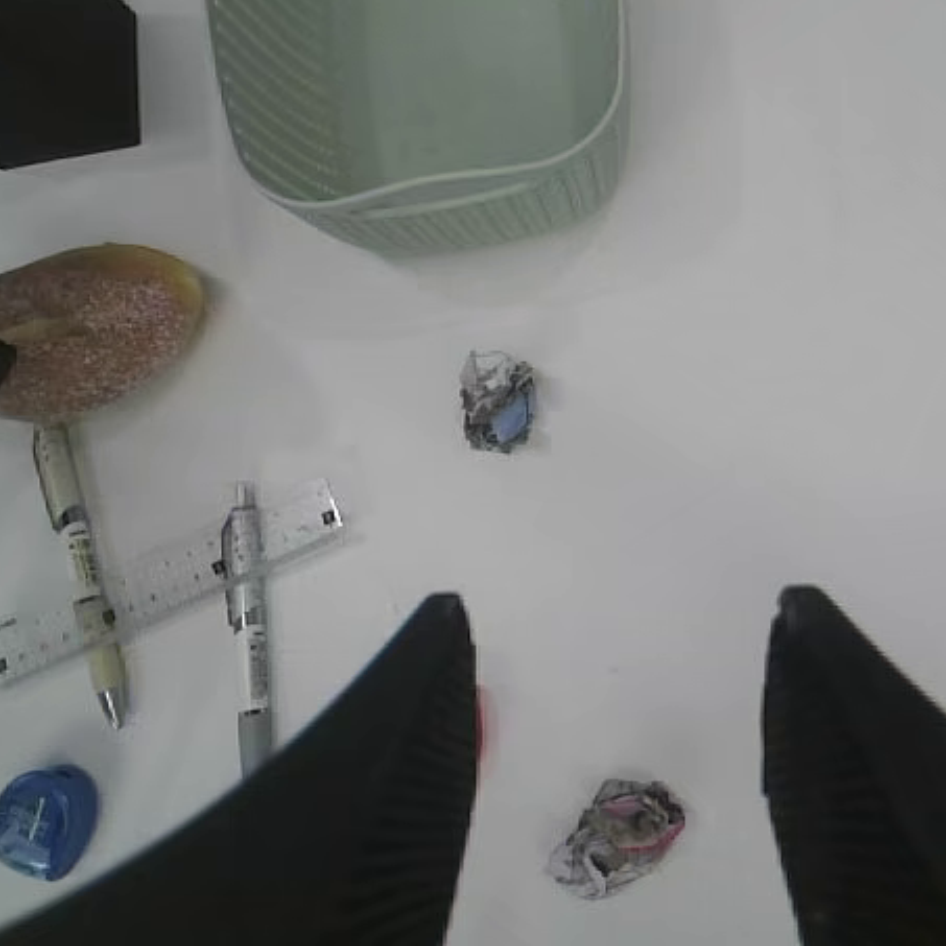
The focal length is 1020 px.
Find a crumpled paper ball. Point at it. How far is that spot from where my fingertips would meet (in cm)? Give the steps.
Where the fingertips would meet: at (611, 619), depth ≈ 12.1 cm
Crumpled paper ball: at (619, 840), depth ≈ 37.6 cm
Forward = object depth − fingertip depth = 37.6 − 12.1 = 25.5 cm
Right of the fingertips ≈ 0.0 cm
Down from the fingertips ≈ 13.4 cm
Total distance = √(forward² + right² + down²) = √(25.5² + 0.0² + 13.4²) = 28.8 cm
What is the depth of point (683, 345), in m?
0.437
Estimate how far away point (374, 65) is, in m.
0.481
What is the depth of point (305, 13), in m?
0.468
